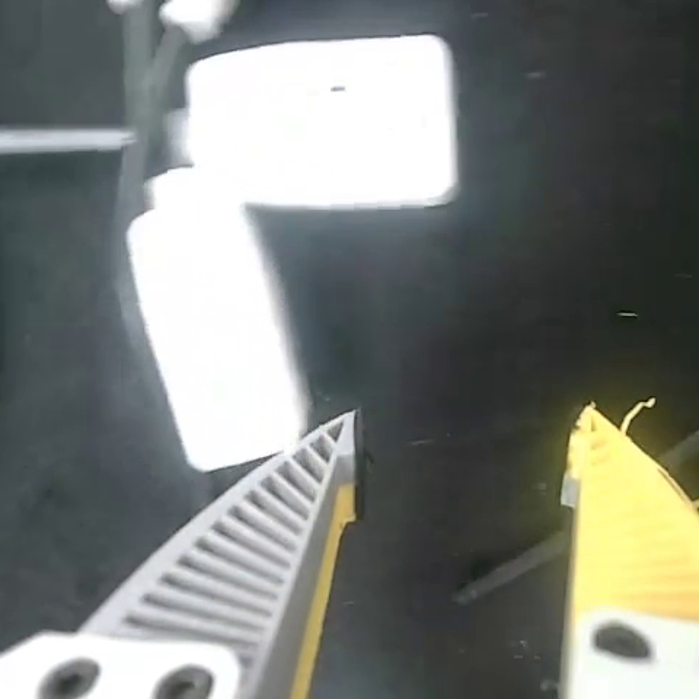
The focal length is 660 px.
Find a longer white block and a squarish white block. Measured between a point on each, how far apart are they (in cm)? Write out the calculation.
Longer white block: pixel (213, 337), depth: about 12.3 cm
Squarish white block: pixel (324, 121), depth: about 12.6 cm
Difference in the image plane: about 4.6 cm
Depth difference = 12.6 - 12.3 = 0.3 cm
Straight-line distance = sqrt(difference in the image plane^2 + depth difference^2) = sqrt(4.6^2 + 0.3^2) = 4.6 cm
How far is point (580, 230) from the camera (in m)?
0.15
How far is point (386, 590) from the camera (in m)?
0.16
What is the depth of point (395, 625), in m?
0.16
